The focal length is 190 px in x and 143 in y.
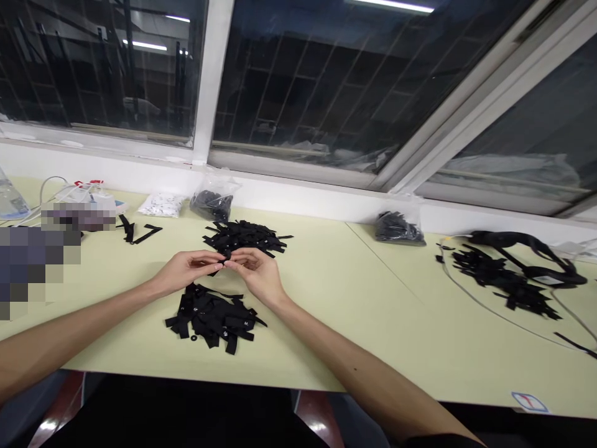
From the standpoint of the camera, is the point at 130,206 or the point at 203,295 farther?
the point at 130,206

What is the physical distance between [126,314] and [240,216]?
460 millimetres

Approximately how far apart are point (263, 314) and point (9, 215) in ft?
2.167

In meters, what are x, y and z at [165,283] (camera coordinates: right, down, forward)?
(-0.205, 0.130, 0.264)

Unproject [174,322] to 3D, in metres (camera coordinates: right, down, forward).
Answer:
(-0.191, 0.213, 0.272)

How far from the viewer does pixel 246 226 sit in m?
0.554

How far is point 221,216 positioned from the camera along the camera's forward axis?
54.1 centimetres

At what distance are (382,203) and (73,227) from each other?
0.955m

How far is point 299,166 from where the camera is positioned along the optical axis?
742mm

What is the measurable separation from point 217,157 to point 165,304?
0.602m

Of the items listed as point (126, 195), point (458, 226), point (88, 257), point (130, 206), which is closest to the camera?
point (88, 257)

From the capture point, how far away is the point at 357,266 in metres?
0.616

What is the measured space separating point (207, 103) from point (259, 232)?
48.2cm

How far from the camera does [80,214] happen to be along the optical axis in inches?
14.07

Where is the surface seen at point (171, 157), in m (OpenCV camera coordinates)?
(-0.403, -0.295, 0.542)

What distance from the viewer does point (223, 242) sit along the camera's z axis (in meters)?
0.468

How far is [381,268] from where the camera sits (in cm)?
64.8

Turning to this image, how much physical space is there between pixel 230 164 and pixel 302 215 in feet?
1.223

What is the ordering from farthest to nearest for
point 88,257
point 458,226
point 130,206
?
point 458,226, point 130,206, point 88,257

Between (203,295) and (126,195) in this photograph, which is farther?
(126,195)

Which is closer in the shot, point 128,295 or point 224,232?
point 128,295

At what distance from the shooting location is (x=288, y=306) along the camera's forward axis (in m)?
0.331

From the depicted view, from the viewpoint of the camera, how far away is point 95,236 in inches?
12.79
